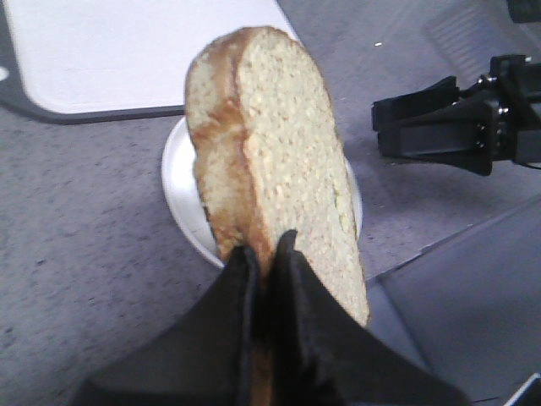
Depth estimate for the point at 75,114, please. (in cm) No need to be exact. 32
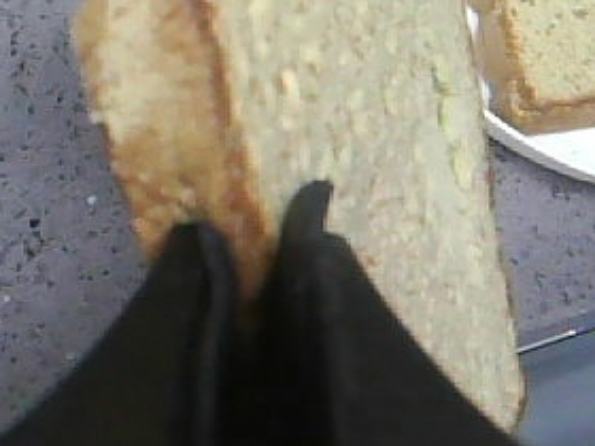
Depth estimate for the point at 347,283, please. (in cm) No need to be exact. 11
